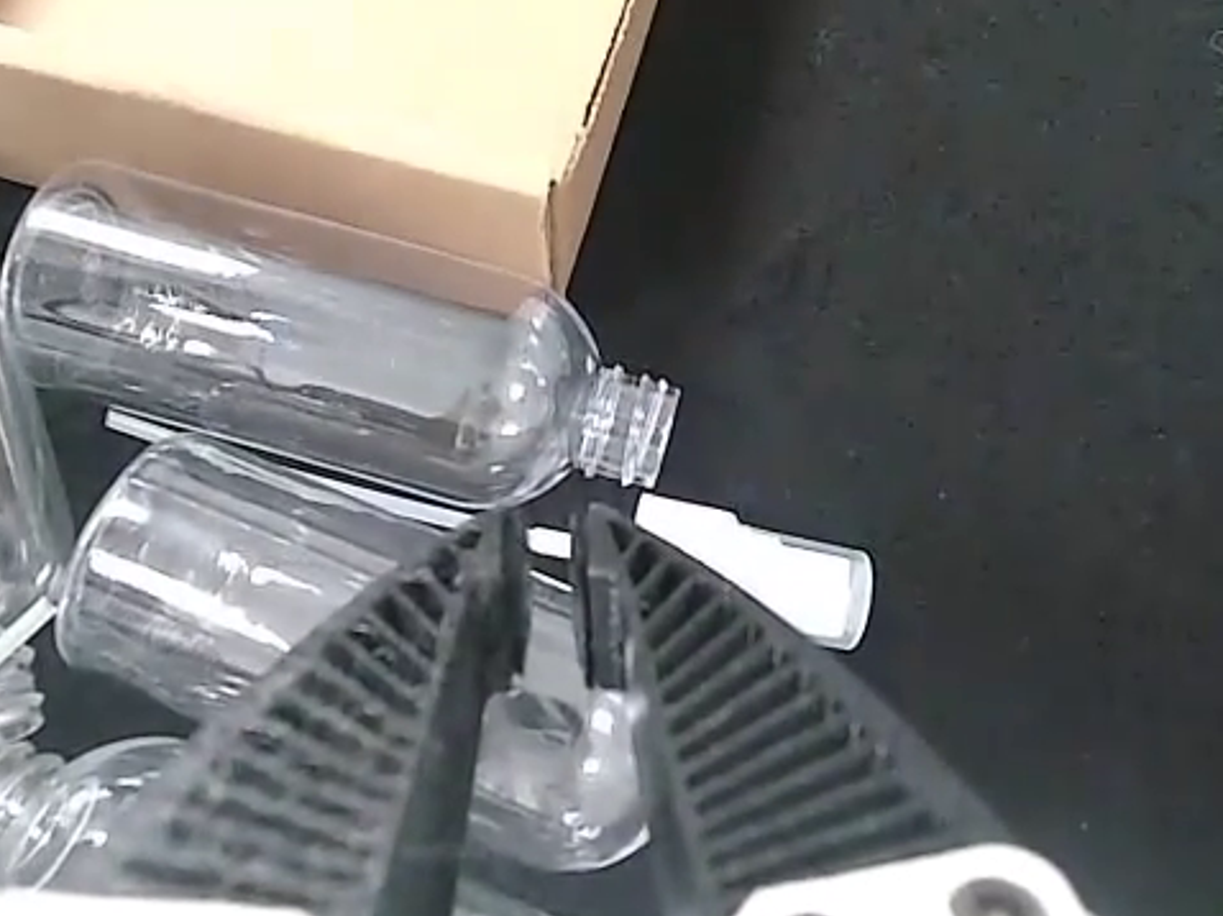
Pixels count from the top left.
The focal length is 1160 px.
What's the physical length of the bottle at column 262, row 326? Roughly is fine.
Roughly 11 centimetres at its longest.
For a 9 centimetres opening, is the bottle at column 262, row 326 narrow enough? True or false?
true
